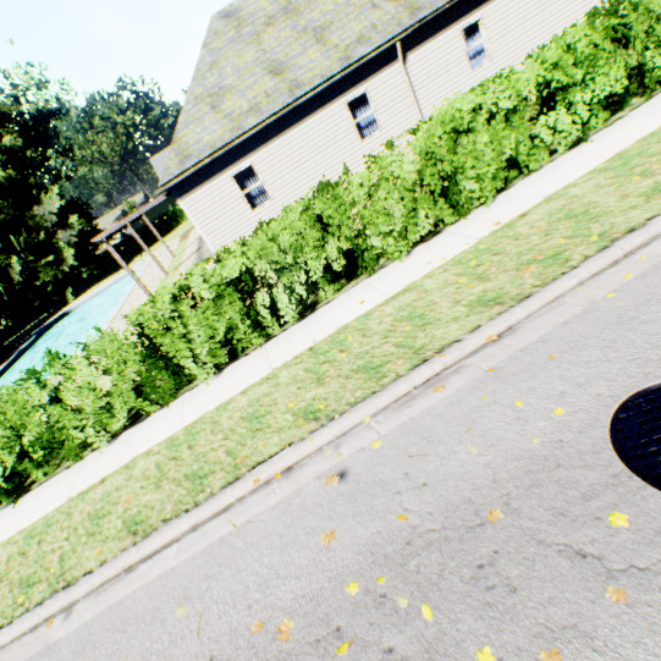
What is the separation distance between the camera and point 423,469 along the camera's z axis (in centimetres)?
365

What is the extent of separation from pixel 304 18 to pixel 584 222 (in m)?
15.3

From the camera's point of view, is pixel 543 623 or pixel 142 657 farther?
pixel 142 657

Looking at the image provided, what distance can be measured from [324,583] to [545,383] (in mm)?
2723

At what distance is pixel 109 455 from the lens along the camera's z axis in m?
6.75

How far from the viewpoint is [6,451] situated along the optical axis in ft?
21.9

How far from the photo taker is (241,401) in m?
6.03

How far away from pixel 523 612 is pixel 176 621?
3.06 m

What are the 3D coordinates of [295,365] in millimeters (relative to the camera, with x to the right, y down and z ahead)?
(-568, 574, 6116)

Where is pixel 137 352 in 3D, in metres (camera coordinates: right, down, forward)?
(-3.40, 0.40, 6.72)

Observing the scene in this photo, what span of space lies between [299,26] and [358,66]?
3534 mm

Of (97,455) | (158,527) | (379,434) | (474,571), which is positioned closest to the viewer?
(474,571)

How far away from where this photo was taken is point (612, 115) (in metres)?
8.29

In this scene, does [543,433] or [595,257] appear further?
[595,257]

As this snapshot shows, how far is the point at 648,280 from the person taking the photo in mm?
4262

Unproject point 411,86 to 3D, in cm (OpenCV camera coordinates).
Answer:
(301, -918, 1531)

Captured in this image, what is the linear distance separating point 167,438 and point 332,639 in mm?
4358

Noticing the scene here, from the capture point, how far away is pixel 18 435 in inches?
292

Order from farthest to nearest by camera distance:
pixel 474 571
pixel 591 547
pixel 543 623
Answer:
pixel 474 571, pixel 591 547, pixel 543 623

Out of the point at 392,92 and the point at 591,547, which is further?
the point at 392,92

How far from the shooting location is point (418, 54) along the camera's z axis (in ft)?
49.2

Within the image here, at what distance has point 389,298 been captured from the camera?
21.0ft

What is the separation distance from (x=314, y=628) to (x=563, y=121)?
868cm
